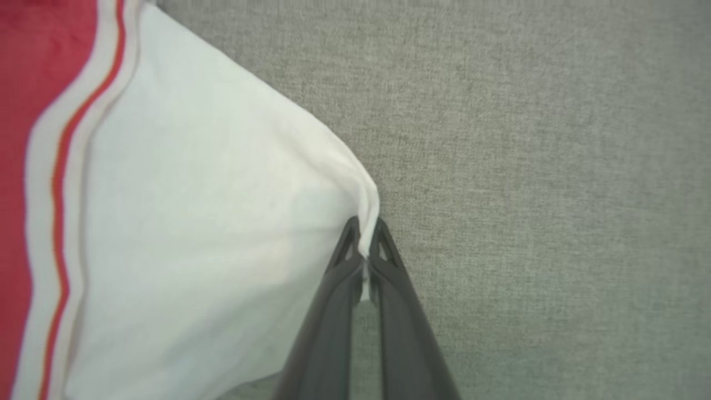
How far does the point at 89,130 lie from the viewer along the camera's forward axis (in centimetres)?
9.1

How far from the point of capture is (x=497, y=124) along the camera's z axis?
104 millimetres

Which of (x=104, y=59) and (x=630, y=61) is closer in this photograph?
(x=104, y=59)

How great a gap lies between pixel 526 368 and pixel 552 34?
0.135 m

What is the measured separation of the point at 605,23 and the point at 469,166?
88 millimetres

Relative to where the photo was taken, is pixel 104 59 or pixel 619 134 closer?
pixel 104 59

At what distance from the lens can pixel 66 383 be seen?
9.3 cm

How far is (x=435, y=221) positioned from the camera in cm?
10.2

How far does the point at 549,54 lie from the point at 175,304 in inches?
6.69

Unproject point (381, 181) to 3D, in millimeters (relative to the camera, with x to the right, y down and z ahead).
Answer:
(10, -6, 99)

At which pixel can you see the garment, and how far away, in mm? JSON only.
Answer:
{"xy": [194, 221], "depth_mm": 94}

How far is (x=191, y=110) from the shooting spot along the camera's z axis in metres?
0.093

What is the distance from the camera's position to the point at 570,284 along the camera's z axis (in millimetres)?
108

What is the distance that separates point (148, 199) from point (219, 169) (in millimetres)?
27

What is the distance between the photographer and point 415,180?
0.101m

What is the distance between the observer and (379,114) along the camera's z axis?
0.099 m

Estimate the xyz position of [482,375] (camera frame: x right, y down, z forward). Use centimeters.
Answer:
(5.0, 7.0, 10.6)
